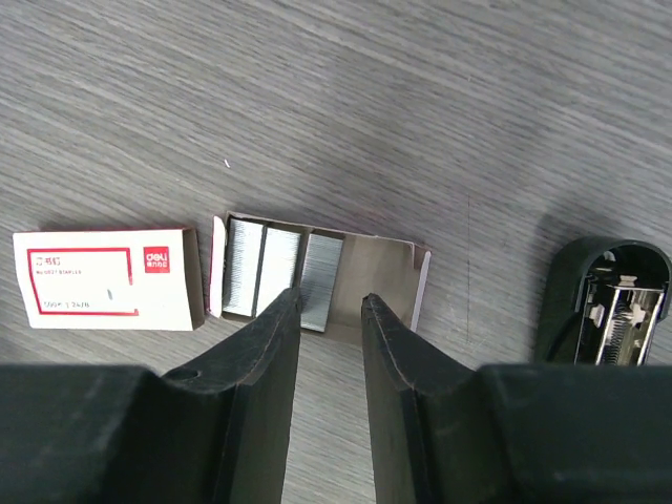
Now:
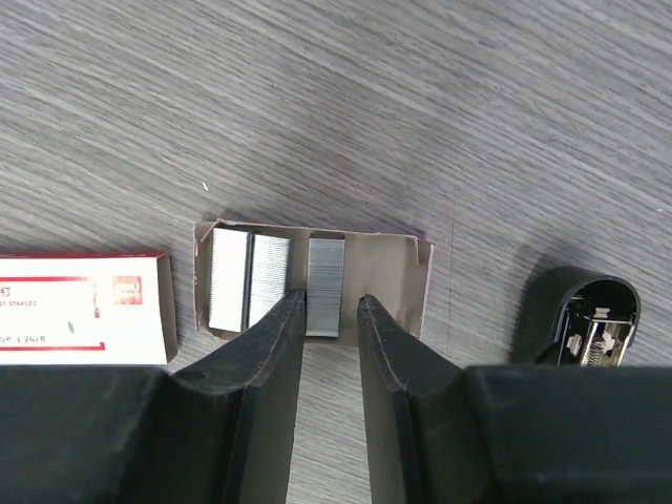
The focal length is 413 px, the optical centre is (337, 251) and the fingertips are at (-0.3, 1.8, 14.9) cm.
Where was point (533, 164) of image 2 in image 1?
[554, 129]
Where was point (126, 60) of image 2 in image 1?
[155, 49]
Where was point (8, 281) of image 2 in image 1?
[58, 252]
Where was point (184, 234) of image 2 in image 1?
[209, 209]
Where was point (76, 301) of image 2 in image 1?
[113, 270]
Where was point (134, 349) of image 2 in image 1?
[163, 316]
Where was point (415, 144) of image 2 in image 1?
[426, 114]
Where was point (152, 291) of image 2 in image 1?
[179, 261]
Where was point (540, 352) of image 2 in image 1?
[561, 325]
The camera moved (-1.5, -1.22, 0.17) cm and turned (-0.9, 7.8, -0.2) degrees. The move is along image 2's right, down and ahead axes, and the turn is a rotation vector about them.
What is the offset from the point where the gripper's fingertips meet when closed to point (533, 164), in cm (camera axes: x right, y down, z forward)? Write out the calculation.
In image 1: (554, 129)
Lens distortion: small
Corrected for the turn = (554, 129) rotated by (0.9, -7.8, 0.2) degrees = (488, 130)
Shift in x = 488 − 533 = -45 px
Pixels from centre = 488 − 337 = 151 px
Depth = (focal length × move right − pixels from centre × move ahead) / shift = (413 × (-1.5) − 151 × 0.17) / (-45) = (-619.5 − 25.67) / (-45) = -645.17 / (-45) = 14.3 cm
Right of the camera = (x − centre x) × depth / focal length = (533 − 337) × 14.3 / 413 = 6.8 cm
Down from the camera = (y − centre y) × depth / focal length = (164 − 251) × 14.3 / 413 = -3.0 cm
Offset = (right, down, depth) − fingertips = (6.8, -3.0, 14.3) − (-0.3, 1.8, 14.9) = (7.1, -4.8, -0.6) cm
Between the fingers? no
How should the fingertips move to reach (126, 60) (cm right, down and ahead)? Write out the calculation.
In image 1: (155, 49)
Lens distortion: small
Corrected for the turn = (155, 49) rotated by (0.9, -7.8, 0.2) degrees = (82, 25)
Shift in x = 82 − 126 = -44 px
Pixels from centre = 82 − 337 = -255 px
Depth = (focal length × move right − pixels from centre × move ahead) / shift = (413 × (-1.5) − (-255) × 0.17) / (-44) = (-619.5 − (-43.35)) / (-44) = -576.15 / (-44) = 13.1 cm
Right of the camera ≈ -6.8 cm
Down from the camera ≈ -6.2 cm
Offset = (right, down, depth) − fingertips = (-6.8, -6.2, 13.1) − (-0.3, 1.8, 14.9) = (-6.5, -8.0, -1.8) cm
Between the fingers? no
